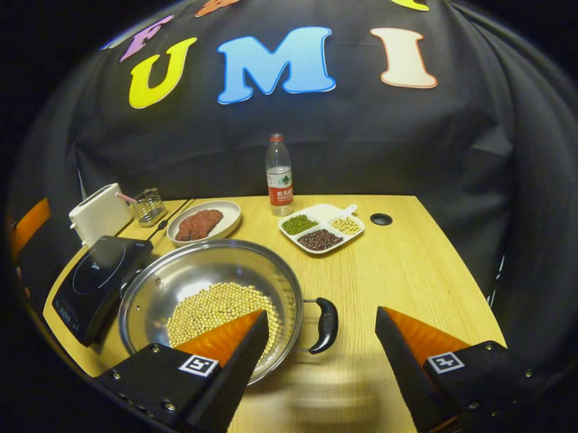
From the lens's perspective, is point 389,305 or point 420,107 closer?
point 389,305

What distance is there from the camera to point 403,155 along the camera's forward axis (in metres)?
0.487

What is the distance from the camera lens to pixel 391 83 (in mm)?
393

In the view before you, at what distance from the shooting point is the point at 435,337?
0.246ft

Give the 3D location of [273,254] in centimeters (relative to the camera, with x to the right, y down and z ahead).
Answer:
(-2.3, 6.1, 29.6)

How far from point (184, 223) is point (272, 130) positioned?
375 mm

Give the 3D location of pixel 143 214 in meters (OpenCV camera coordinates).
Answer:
(-0.484, -0.015, 0.571)

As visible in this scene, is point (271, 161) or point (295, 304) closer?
point (295, 304)

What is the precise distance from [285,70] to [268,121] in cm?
17.9

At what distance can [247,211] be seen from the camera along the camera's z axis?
1.919ft

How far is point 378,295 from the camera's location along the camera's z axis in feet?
0.898

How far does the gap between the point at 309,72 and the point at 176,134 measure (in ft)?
1.612

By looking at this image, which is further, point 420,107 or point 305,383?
point 420,107

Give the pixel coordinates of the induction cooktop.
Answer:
[99,284]

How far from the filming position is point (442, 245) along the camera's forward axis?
34.1 centimetres

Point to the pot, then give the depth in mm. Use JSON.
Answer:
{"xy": [211, 302], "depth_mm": 291}

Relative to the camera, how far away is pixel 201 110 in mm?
549

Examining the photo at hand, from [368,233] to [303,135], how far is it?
0.346 m

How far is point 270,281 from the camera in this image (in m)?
0.290
